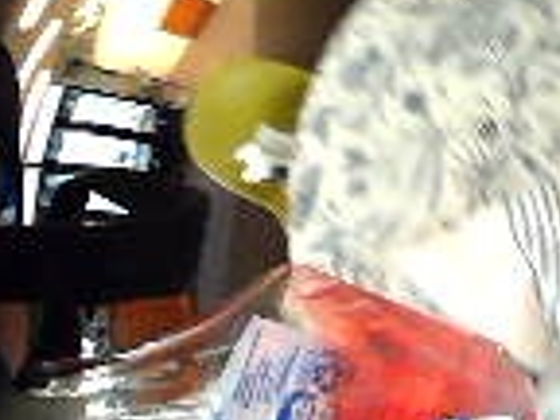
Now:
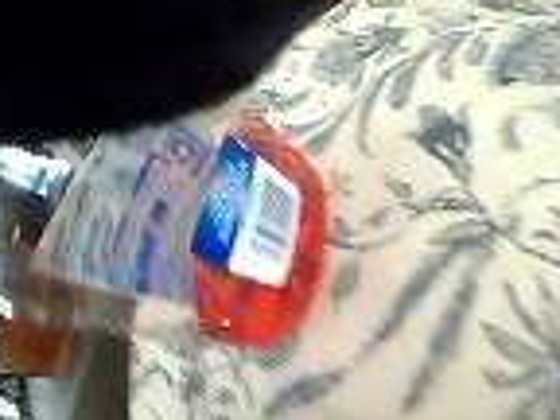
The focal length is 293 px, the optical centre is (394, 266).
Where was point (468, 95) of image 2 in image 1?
[419, 78]
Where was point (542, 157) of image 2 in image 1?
[456, 94]
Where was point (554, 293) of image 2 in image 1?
[472, 148]
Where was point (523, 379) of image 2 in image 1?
[469, 184]
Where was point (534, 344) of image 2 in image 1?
[469, 170]
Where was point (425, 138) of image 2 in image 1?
[407, 106]
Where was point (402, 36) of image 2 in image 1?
[380, 55]
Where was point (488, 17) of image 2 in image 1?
[418, 24]
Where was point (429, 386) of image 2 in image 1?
[436, 201]
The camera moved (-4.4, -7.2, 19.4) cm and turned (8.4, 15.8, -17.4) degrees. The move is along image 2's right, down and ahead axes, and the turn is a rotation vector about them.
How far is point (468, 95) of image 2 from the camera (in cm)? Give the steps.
Match in image 1: (419, 78)
Lens distortion: too large to triangulate
Depth ≈ 15.3 cm
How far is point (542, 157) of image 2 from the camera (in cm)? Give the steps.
Match in image 1: (456, 94)
Lens distortion: too large to triangulate
Depth ≈ 13.2 cm
